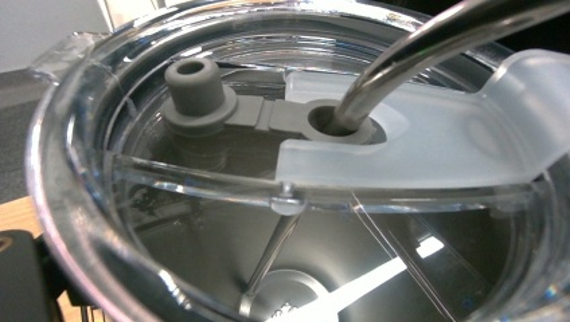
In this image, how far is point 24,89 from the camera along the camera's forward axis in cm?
132.0

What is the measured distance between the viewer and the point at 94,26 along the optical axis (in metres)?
1.34

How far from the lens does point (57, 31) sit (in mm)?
1298
